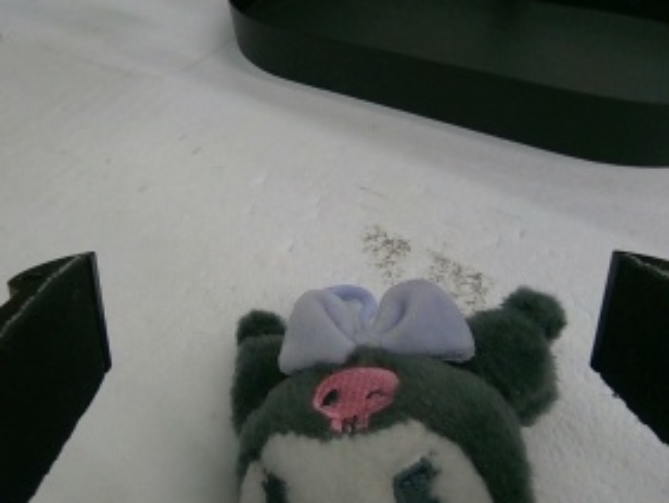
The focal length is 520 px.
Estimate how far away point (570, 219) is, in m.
0.196
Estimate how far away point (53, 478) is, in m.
0.153
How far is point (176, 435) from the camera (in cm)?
15.8
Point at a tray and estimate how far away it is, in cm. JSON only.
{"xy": [617, 65], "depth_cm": 25.7}
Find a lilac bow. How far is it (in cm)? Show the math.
Pixel: (413, 326)
Opposite edges: (288, 331), (463, 319)
Apparent size = sqrt((463 - 288)^2 + (331 - 319)^2) = 175 px
True size: about 4.3 cm
Distance from the camera = focal length * true size / apparent size = 520 * 4.3 / 175 = 12.8 cm
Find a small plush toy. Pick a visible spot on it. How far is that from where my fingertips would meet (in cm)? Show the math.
Where the fingertips would meet: pixel (334, 281), depth: about 11.2 cm
Small plush toy: pixel (390, 392), depth: about 10.6 cm
Ahead = object depth - fingertip depth = 10.6 - 11.2 = -0.6 cm
Right of the fingertips: about 1.1 cm
Down from the fingertips: about 2.2 cm
Straight-line distance = sqrt(ahead^2 + right^2 + down^2) = sqrt((-0.6)^2 + 1.1^2 + 2.2^2) = 2.5 cm
